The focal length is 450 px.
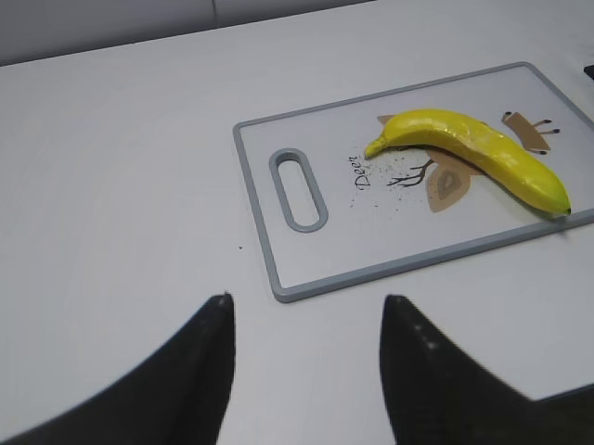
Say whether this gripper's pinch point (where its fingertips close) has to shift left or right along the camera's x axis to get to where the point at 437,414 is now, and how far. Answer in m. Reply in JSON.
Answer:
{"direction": "right", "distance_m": 0.026}

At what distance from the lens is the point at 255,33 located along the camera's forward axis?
622 mm

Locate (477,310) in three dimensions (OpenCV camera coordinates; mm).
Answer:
(140, 80, 361)

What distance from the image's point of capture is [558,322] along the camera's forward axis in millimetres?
351

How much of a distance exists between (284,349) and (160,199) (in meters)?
0.197

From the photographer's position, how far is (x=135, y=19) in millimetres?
630

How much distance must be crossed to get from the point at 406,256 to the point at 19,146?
429 mm

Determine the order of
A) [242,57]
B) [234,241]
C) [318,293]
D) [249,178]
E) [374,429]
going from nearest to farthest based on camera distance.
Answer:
[374,429] < [318,293] < [234,241] < [249,178] < [242,57]

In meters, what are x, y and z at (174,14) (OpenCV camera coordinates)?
(-0.173, -0.270, 0.637)

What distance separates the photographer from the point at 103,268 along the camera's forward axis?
0.401 meters

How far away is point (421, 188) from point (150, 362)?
377 mm

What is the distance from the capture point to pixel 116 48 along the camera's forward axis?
0.616 meters

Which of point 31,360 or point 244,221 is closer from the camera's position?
point 31,360

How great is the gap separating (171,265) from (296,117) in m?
0.216

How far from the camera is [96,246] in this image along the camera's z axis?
0.416 m

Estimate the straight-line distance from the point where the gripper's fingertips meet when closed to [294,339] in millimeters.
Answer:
243

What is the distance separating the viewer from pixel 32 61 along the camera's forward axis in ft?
1.986

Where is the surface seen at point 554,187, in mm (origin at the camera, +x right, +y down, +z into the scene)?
(212, -18, 382)

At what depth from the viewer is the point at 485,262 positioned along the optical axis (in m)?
0.388

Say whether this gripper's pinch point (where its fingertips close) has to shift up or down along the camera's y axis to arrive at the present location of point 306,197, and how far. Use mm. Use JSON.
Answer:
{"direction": "up", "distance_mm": 44}

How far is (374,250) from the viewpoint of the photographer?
39.2cm

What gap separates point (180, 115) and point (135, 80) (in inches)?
3.76

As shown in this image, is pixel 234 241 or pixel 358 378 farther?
pixel 234 241

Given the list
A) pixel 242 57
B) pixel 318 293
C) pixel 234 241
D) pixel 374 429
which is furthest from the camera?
pixel 242 57

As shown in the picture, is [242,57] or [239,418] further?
[242,57]

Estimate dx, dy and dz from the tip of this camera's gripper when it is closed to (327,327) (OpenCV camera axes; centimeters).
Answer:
(2.0, 6.1, 23.7)

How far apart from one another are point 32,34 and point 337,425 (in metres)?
0.615
